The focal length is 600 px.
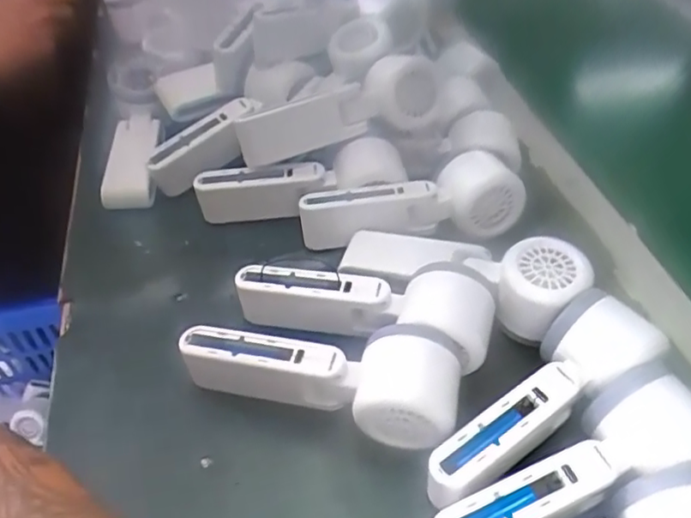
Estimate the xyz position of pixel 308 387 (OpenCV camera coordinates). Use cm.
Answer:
(-2.2, 7.5, 35.3)

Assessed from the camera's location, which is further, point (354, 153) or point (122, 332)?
point (354, 153)

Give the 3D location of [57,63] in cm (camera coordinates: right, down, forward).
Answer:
(-26.0, -17.7, 54.3)

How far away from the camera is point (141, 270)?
18.28 inches

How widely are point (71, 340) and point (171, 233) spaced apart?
117 millimetres

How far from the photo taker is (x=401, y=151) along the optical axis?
1.590 ft

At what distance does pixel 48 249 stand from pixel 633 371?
714mm

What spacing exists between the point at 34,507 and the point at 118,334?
16.5cm

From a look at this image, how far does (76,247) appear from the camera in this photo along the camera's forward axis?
484 millimetres

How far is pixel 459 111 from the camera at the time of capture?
1.627 feet

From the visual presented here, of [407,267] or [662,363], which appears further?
[407,267]

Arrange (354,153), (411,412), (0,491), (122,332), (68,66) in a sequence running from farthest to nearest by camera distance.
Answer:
1. (68,66)
2. (354,153)
3. (122,332)
4. (411,412)
5. (0,491)

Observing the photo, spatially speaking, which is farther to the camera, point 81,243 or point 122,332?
point 81,243

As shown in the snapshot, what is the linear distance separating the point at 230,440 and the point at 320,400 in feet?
0.19

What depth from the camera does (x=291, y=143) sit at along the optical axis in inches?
19.13

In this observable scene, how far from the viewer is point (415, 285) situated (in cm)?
38.7

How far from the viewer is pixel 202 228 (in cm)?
48.3

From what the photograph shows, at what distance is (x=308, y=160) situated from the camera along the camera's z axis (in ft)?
1.52

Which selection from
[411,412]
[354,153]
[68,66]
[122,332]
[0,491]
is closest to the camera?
[0,491]

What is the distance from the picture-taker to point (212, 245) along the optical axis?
47.6 centimetres

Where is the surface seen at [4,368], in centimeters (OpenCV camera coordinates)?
(-48.4, 15.5, 85.3)

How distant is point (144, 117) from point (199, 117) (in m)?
0.05

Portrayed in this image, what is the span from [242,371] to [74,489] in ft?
0.35
